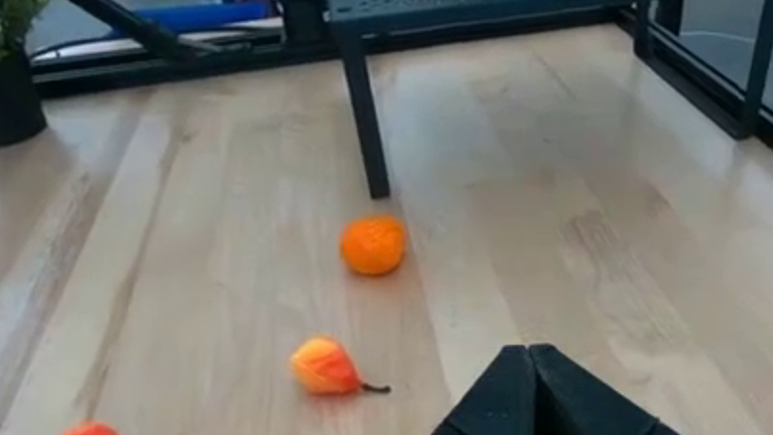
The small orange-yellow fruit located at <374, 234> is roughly 4cm across.
